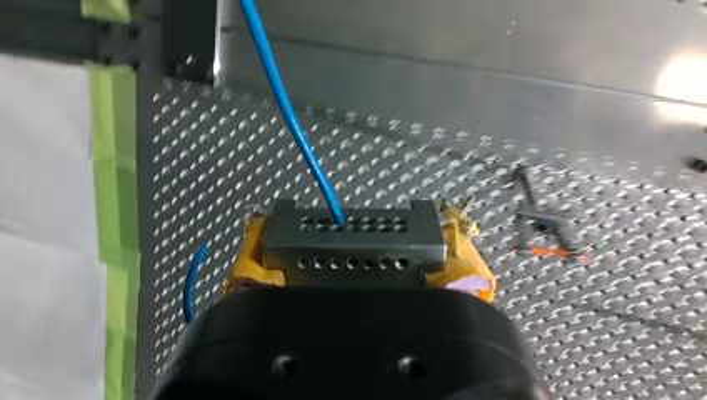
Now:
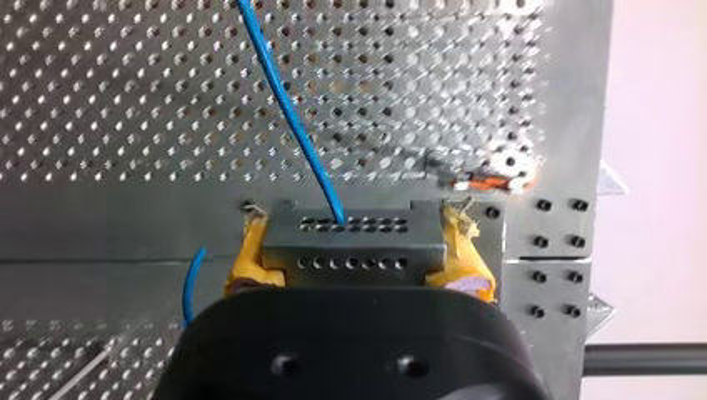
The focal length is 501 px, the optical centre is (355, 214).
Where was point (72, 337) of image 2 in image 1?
[495, 159]
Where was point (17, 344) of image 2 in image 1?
[438, 156]
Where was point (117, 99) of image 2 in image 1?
out of view
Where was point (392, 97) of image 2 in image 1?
out of view
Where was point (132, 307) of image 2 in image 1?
[567, 140]
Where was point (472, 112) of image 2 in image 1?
out of view
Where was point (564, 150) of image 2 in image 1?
out of view
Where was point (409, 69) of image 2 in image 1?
out of view
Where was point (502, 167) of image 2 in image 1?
out of view
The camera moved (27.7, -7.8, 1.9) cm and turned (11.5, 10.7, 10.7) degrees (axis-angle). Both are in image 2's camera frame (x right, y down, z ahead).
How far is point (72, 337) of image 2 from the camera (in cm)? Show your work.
Match in image 1: (495, 159)
Lens distortion: small
Corrected for the turn = (495, 159) rotated by (-11.5, -10.7, -10.7) degrees = (395, 244)
Parallax in x = 395 - 72 = 323 px
Pixels from centre = 395 - 355 = 40 px
Depth = (focal length * move right - pixels from centre * move ahead) / parallax = (501 * 27.7 - 40 * 1.9) / 323 = (13877.7 - 76) / 323 = 13801.7 / 323 = 42.7 cm
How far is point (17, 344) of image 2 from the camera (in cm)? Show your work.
Match in image 1: (438, 156)
Lens distortion: small
Corrected for the turn = (438, 156) rotated by (-11.5, -10.7, -10.7) degrees = (341, 251)
Parallax in x = 341 - 17 = 324 px
Pixels from centre = 341 - 355 = -14 px
Depth = (focal length * move right - pixels from centre * move ahead) / parallax = (501 * 27.7 - (-14) * 1.9) / 324 = (13877.7 - (-26.6)) / 324 = 13904.3 / 324 = 42.9 cm
